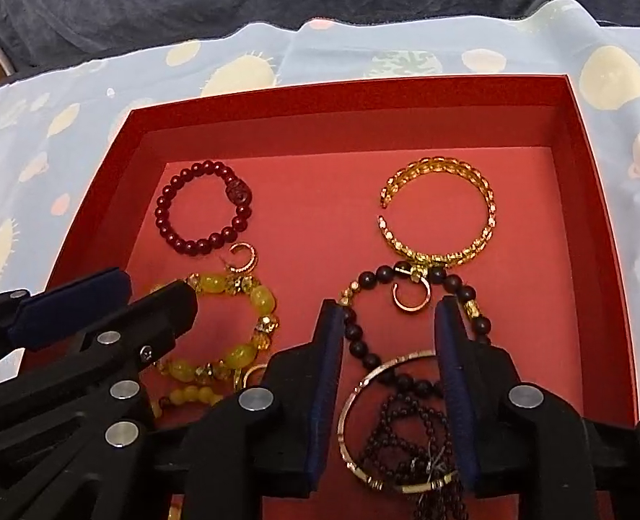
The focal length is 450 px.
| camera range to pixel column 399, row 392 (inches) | 6.8 |
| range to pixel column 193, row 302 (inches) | 6.1 |
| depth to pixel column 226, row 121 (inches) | 9.3 |
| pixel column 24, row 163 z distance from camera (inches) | 13.4 |
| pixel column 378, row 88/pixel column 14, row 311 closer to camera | pixel column 14, row 311 |
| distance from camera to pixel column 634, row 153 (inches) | 7.1 |
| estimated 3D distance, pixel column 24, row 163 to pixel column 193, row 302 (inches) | 12.2 |
